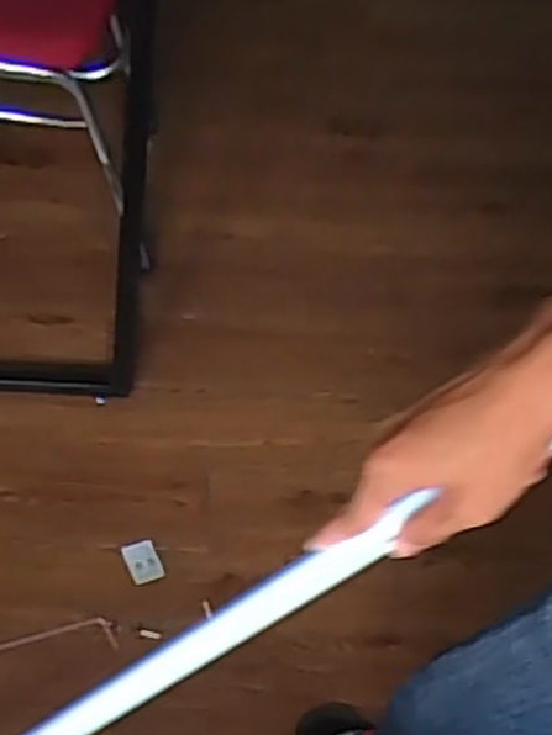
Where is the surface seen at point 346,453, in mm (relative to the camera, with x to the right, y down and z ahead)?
(122, 156, 1675)

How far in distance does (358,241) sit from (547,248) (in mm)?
389

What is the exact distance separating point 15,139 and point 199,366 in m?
0.723

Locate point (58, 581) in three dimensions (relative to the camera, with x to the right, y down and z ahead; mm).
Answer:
(-344, 336, 1415)

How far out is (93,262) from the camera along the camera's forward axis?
193.1cm

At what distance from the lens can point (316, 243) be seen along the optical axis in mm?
2053

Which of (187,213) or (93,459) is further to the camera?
(187,213)

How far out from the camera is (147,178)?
195.2 centimetres

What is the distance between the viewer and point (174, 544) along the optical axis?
1498mm

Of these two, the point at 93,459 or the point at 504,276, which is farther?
the point at 504,276

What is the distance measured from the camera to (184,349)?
178.6 centimetres

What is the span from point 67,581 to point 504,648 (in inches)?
34.20

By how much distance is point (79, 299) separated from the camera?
1.851 meters

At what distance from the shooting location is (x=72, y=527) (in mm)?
1493

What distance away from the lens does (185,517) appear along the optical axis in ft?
5.056

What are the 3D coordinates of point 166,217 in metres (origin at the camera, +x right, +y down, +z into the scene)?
(-0.229, -0.294, 1.967)

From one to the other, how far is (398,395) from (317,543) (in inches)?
49.36

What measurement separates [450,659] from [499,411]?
16.29 inches

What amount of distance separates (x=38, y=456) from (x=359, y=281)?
0.772 meters

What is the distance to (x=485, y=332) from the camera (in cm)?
189.9
